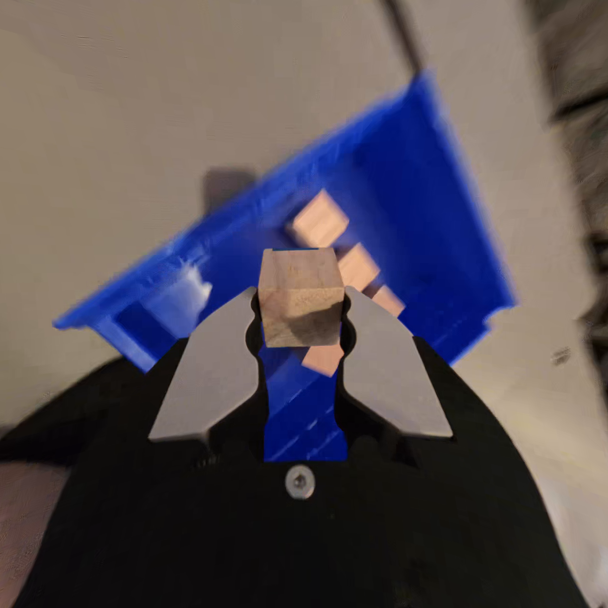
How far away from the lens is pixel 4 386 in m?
0.217

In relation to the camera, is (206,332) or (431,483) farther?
(206,332)

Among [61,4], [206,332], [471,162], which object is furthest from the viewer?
[471,162]

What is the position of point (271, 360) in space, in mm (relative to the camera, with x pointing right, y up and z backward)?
(-36, -63, -282)

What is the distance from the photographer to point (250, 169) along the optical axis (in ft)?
0.802

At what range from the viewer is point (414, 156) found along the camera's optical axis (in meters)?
0.216

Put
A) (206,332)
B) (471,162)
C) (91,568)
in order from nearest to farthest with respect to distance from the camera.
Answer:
(91,568)
(206,332)
(471,162)

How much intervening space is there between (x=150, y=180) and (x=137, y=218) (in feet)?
0.115

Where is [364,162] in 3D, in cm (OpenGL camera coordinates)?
(6.3, 14.6, -26.3)

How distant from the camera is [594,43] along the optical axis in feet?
4.207

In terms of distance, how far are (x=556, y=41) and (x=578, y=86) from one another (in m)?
0.252

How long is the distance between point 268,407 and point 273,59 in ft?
0.990

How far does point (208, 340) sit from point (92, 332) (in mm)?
207

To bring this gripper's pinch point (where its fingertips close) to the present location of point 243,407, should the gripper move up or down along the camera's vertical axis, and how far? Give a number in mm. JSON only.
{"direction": "down", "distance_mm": 34}

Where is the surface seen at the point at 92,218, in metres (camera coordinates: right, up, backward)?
(-0.177, 0.072, -0.214)

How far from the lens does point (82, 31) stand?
0.192m

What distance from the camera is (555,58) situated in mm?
1224

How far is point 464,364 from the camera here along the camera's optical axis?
378 mm

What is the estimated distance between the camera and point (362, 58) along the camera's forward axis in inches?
10.20

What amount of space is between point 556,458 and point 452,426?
0.778 m

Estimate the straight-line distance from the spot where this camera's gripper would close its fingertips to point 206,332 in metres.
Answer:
0.063

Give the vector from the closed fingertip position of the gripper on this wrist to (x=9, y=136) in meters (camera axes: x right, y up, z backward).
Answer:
(-0.218, 0.118, -0.044)

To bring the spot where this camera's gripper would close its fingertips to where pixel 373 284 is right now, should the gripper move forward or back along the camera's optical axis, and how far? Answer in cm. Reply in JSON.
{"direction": "forward", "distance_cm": 13.2}

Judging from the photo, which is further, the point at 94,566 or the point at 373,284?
the point at 373,284

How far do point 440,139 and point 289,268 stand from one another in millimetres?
167

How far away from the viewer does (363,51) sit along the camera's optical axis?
259 millimetres
